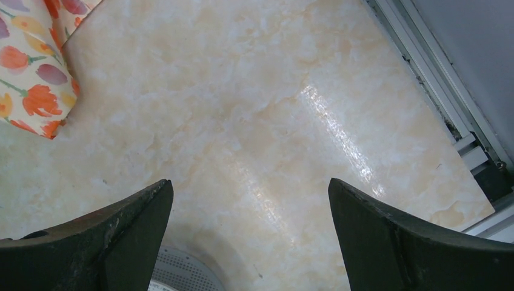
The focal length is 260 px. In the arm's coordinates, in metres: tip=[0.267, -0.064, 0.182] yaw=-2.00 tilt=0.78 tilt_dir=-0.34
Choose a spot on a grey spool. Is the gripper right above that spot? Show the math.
Grey spool: at (180, 271)
Spot straight below the gripper: (265, 151)
Offset right in the image ≈ -0.113 m
Offset up in the image ≈ -0.163 m
Image right, in the arm's axes = (cos(yaw), sin(yaw)) = (cos(-2.00), sin(-2.00)) = (-0.416, -0.909)
Image up, in the arm's axes = (-sin(yaw), cos(yaw)) = (0.909, -0.416)
Move = offset right × image right + offset up × image up = -0.113 × (-0.416, -0.909) + (-0.163) × (0.909, -0.416) = (-0.101, 0.171) m
New position = tip + move = (0.267, -0.064) + (-0.101, 0.171) = (0.166, 0.107) m
Distance to move = √((-0.101)² + 0.171²) = 0.199 m
Lined up (within 0.02 m)? 0.199 ≥ 0.02, so no
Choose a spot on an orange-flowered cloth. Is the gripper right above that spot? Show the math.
Orange-flowered cloth: at (40, 22)
Spot straight below the gripper: (265, 151)
Offset right in the image ≈ -0.232 m
Offset up in the image ≈ 0.138 m
Image right, in the arm's axes = (cos(yaw), sin(yaw)) = (cos(-2.00), sin(-2.00)) = (-0.416, -0.909)
Image up, in the arm's axes = (-sin(yaw), cos(yaw)) = (0.909, -0.416)
Move = offset right × image right + offset up × image up = -0.232 × (-0.416, -0.909) + 0.138 × (0.909, -0.416) = (0.222, 0.153) m
New position = tip + move = (0.267, -0.064) + (0.222, 0.153) = (0.489, 0.089) m
Distance to move = √(0.222² + 0.153²) = 0.270 m
Lined up (within 0.02 m)? 0.270 ≥ 0.02, so no
